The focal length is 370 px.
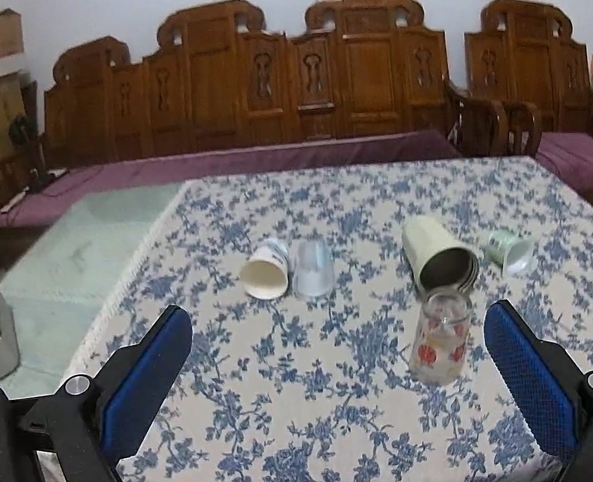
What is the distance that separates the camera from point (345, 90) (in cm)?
146.6

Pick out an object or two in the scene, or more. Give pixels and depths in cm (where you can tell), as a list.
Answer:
- clear plastic cup (314, 269)
- pale green cup (507, 250): 48.2 cm
- white paper cup (267, 272): 53.1 cm
- blue floral tablecloth (340, 394): 38.5 cm
- cream metal-lined cup (438, 257)

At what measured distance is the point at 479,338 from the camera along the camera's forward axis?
41.7cm

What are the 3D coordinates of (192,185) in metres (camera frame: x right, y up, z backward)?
(-0.285, 0.145, -0.958)

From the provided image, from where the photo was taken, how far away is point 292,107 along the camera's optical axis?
1514 mm

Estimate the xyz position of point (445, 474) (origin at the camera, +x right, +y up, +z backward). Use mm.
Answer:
(134, -231, -280)

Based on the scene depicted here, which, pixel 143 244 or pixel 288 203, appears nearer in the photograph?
pixel 143 244

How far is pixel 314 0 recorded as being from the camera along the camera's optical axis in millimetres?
1349

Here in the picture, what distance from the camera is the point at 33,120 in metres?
1.665

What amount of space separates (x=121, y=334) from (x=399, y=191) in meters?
0.631

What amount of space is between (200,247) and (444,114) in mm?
1259

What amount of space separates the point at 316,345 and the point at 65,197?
4.444ft

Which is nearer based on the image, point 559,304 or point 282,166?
point 559,304

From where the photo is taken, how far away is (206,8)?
137.8 cm

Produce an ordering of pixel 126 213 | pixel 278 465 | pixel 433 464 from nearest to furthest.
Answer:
pixel 433 464 → pixel 278 465 → pixel 126 213

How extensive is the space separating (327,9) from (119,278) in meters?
1.358

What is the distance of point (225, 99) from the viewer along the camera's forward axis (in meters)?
1.531

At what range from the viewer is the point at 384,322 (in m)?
0.473
